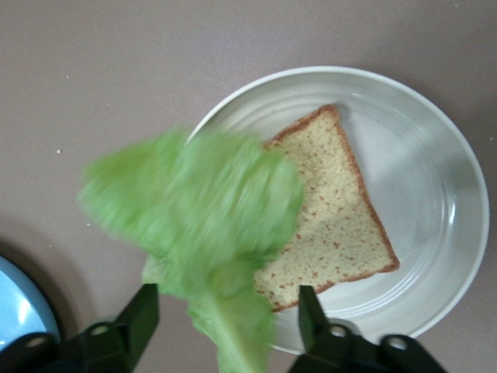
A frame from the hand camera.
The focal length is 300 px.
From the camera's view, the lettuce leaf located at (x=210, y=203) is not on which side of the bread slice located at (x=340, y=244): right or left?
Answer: right
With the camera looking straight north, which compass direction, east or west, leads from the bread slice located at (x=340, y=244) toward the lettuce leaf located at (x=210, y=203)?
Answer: west
